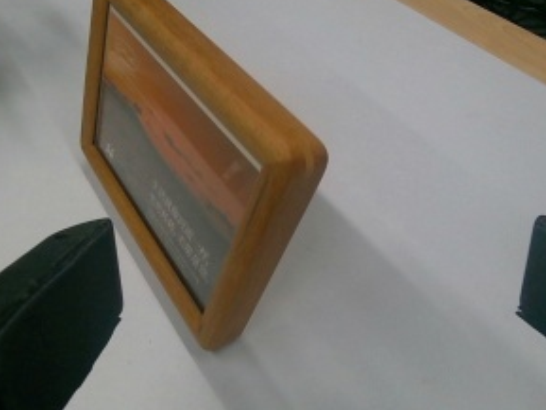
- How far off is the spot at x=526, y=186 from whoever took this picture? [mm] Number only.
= 271
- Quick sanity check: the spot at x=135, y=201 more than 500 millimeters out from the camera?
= no
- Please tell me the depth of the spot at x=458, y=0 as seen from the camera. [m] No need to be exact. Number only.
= 0.43
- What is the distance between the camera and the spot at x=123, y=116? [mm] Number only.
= 230
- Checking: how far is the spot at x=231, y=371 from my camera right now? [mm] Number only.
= 207
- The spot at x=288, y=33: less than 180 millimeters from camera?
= no
